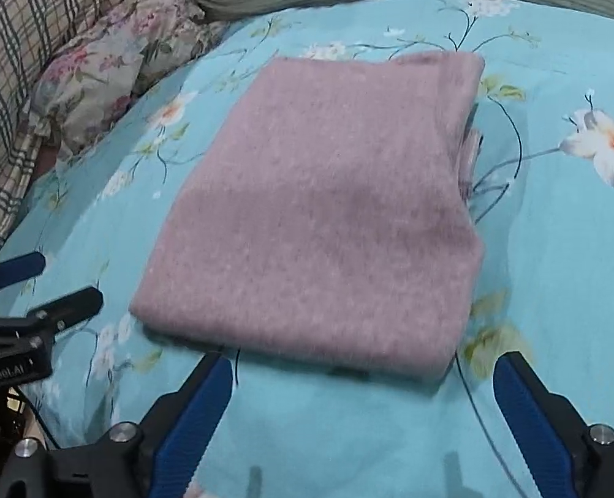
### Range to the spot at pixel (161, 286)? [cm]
Approx. 25.2 centimetres.

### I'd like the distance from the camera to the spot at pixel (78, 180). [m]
Approx. 0.476 metres.

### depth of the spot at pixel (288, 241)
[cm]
Approx. 23.2 centimetres.

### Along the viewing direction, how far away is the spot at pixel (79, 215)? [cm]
Approx. 38.3 centimetres.

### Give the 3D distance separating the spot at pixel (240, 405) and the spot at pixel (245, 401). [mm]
Approx. 4 millimetres.

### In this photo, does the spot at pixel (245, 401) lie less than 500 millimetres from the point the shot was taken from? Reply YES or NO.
YES.

